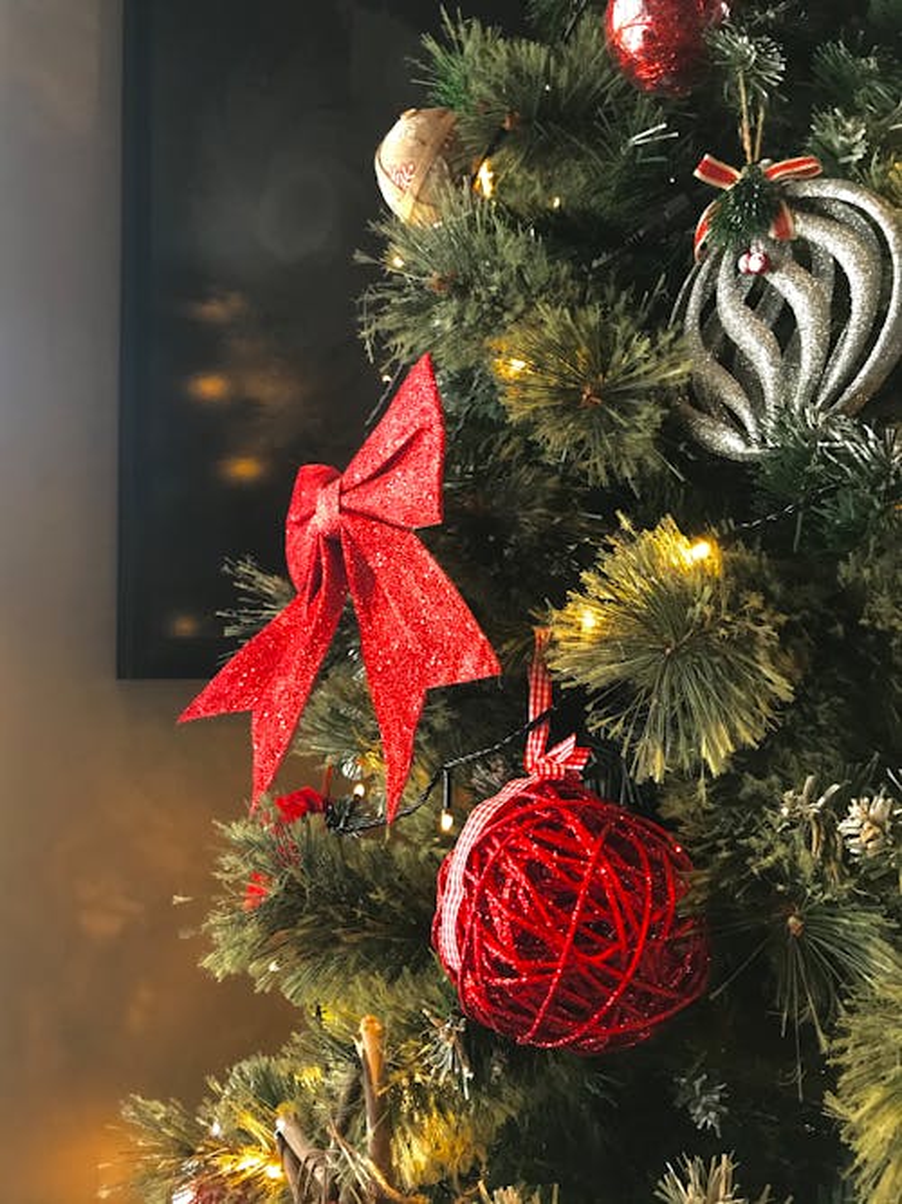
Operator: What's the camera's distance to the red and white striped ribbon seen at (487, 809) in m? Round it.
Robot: 0.65 m.
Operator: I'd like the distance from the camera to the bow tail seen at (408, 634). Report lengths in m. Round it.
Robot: 0.67 m.
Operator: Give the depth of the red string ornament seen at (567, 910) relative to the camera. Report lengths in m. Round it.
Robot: 0.62 m.
